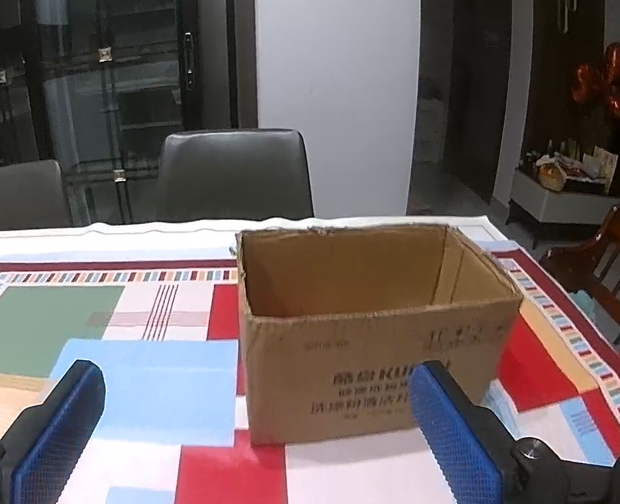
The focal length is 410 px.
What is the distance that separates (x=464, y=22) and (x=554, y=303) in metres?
3.269

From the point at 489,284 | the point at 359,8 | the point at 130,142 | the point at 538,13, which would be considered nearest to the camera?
the point at 489,284

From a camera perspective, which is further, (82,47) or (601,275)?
(82,47)

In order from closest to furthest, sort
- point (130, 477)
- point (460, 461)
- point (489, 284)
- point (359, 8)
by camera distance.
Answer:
point (460, 461), point (130, 477), point (489, 284), point (359, 8)

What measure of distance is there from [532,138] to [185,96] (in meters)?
2.161

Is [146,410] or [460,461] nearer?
[460,461]

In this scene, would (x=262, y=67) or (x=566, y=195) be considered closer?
(x=262, y=67)

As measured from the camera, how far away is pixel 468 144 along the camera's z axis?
3200 mm

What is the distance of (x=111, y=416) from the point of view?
35.6 cm

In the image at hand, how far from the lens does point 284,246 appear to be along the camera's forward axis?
40.9cm

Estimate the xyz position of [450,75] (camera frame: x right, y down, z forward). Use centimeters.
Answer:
(132.1, -158.1, 331.7)

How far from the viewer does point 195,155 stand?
98.1cm

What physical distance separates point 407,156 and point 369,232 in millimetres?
1217

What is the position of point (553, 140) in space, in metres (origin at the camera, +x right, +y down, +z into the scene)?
(1.668, -0.739, 2.330)

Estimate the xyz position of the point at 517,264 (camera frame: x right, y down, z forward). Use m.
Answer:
(0.374, 0.022, 0.664)

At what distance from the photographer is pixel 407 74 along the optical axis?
4.530ft

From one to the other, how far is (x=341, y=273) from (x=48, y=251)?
55.5cm

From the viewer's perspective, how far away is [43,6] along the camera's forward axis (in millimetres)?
1144

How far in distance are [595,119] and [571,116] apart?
0.205 meters

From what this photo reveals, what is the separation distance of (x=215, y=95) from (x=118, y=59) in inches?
16.50

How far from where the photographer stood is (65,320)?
0.479 metres

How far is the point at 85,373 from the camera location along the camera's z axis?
92 millimetres

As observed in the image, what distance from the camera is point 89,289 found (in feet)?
1.806
